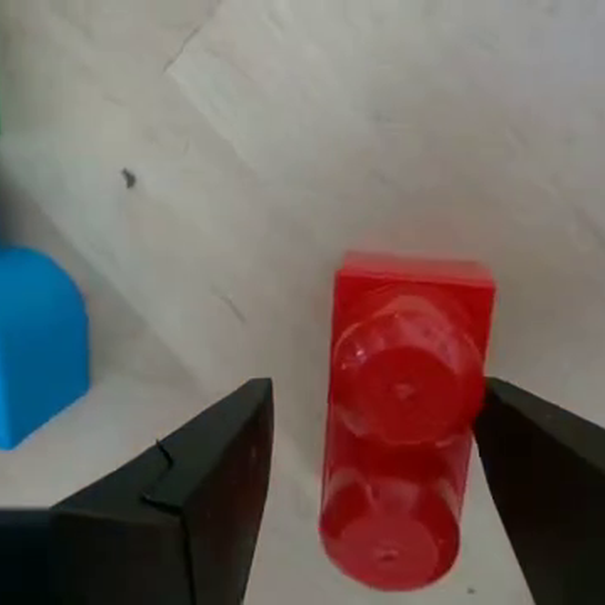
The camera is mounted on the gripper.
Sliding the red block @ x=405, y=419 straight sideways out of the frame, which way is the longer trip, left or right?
left
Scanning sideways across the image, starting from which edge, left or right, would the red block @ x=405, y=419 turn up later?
left
